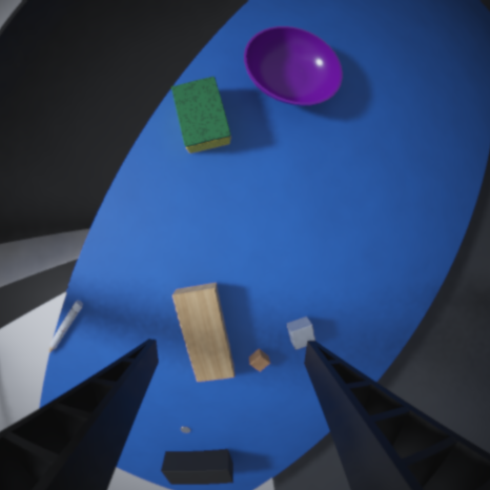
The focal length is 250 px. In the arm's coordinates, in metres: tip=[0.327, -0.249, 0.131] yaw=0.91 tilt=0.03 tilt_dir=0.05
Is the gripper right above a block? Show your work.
Block: at (204, 331)
Going straight down, the gripper lands at: (229, 270)
Gap right in the image ≈ -0.033 m
Gap up in the image ≈ -0.076 m
Image right, in the arm's axes = (cos(yaw), sin(yaw)) = (cos(0.91), sin(0.91)) = (0.614, 0.790)
Image up, in the arm's axes = (-sin(yaw), cos(yaw)) = (-0.790, 0.614)
Move = gap right · image right + gap up · image up = -0.033 · (0.614, 0.790) + (-0.076) · (-0.790, 0.614) = (0.040, -0.073) m
Target = tip + move = (0.327, -0.249) + (0.040, -0.073) = (0.367, -0.322) m
Length of the move = √(0.040² + (-0.073)²) = 0.083 m
Lined up (within 0.02 m)? 0.083 ≥ 0.02, so no
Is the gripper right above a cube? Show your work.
Cube: at (301, 332)
Going straight down, the gripper lands at: (229, 270)
Gap right in the image ≈ 0.096 m
Gap up in the image ≈ -0.079 m
Image right, in the arm's axes = (cos(yaw), sin(yaw)) = (cos(0.91), sin(0.91)) = (0.614, 0.790)
Image up, in the arm's axes = (-sin(yaw), cos(yaw)) = (-0.790, 0.614)
Move = gap right · image right + gap up · image up = 0.096 · (0.614, 0.790) + (-0.079) · (-0.790, 0.614) = (0.121, 0.027) m
Target = tip + move = (0.327, -0.249) + (0.121, 0.027) = (0.448, -0.222) m
Length of the move = √(0.121² + 0.027²) = 0.124 m
Lined up (within 0.02 m)? 0.124 ≥ 0.02, so no
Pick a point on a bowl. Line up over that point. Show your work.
Bowl: at (292, 65)
Going straight down, the gripper lands at: (229, 270)
Gap right in the image ≈ 0.087 m
Gap up in the image ≈ 0.296 m
Image right, in the arm's axes = (cos(yaw), sin(yaw)) = (cos(0.91), sin(0.91)) = (0.614, 0.790)
Image up, in the arm's axes = (-sin(yaw), cos(yaw)) = (-0.790, 0.614)
Move = gap right · image right + gap up · image up = 0.087 · (0.614, 0.790) + 0.296 · (-0.790, 0.614) = (-0.180, 0.250) m
Target = tip + move = (0.327, -0.249) + (-0.180, 0.250) = (0.147, 0.001) m
Length of the move = √((-0.180)² + 0.250²) = 0.308 m
Lined up before moving (within 0.02 m)? 0.308 ≥ 0.02, so no
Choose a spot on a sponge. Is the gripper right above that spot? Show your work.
Sponge: at (201, 115)
Going straight down, the gripper lands at: (229, 270)
Gap right in the image ≈ -0.036 m
Gap up in the image ≈ 0.193 m
Image right, in the arm's axes = (cos(yaw), sin(yaw)) = (cos(0.91), sin(0.91)) = (0.614, 0.790)
Image up, in the arm's axes = (-sin(yaw), cos(yaw)) = (-0.790, 0.614)
Move = gap right · image right + gap up · image up = -0.036 · (0.614, 0.790) + 0.193 · (-0.790, 0.614) = (-0.175, 0.090) m
Target = tip + move = (0.327, -0.249) + (-0.175, 0.090) = (0.152, -0.159) m
Length of the move = √((-0.175)² + 0.090²) = 0.197 m
Lined up (within 0.02 m)? 0.197 ≥ 0.02, so no
